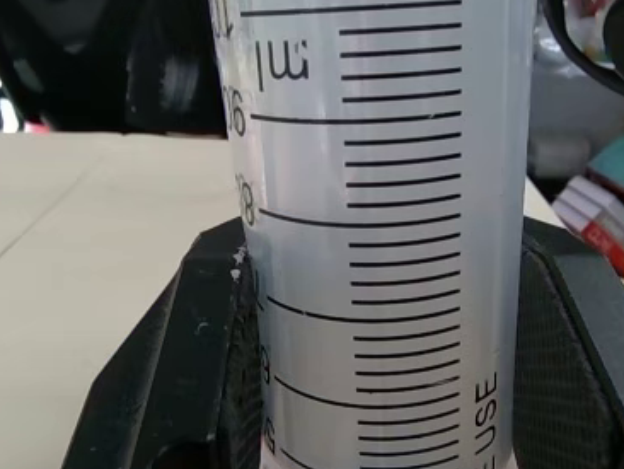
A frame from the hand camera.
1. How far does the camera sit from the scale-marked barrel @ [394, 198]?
6.8 centimetres
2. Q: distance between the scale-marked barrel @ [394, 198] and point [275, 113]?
1.5 centimetres
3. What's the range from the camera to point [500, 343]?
8.0 centimetres
